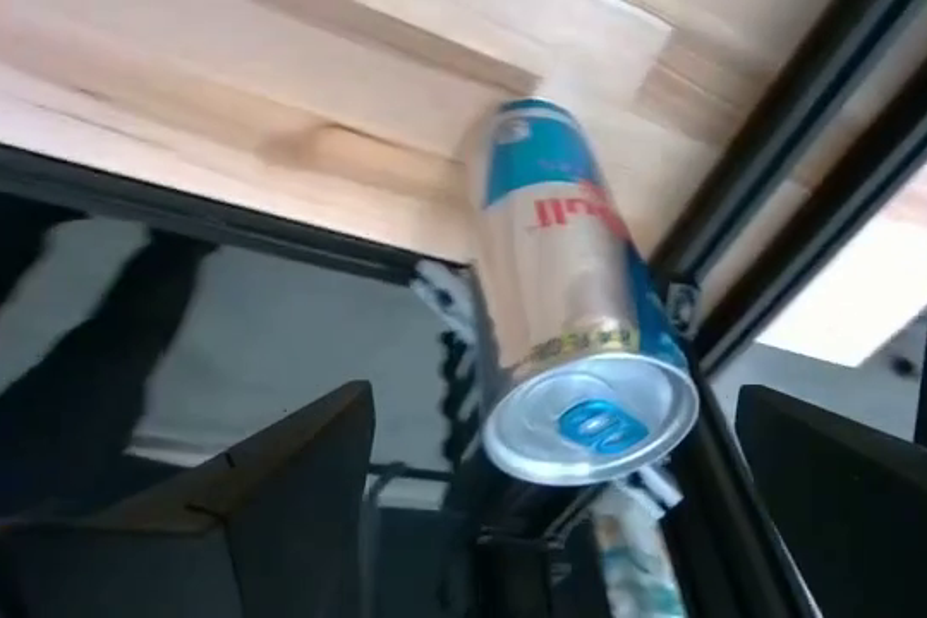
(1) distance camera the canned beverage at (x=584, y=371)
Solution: ~131 mm
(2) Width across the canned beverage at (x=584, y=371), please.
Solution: ~50 mm
